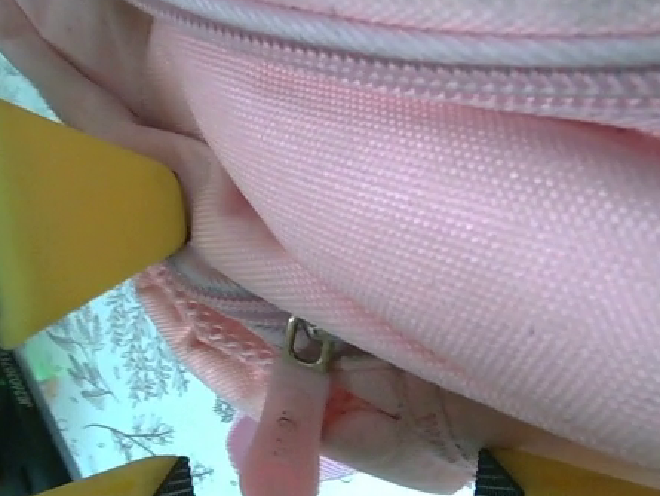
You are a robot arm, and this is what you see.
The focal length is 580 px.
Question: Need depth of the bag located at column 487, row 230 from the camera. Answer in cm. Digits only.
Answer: 6

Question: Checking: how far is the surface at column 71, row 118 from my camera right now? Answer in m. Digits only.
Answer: 0.12

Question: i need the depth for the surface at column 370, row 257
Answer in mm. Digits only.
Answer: 66

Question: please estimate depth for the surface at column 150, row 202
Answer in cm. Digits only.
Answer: 10

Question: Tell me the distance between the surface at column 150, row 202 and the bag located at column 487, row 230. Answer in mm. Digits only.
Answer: 62

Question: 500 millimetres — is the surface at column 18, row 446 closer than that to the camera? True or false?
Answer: true

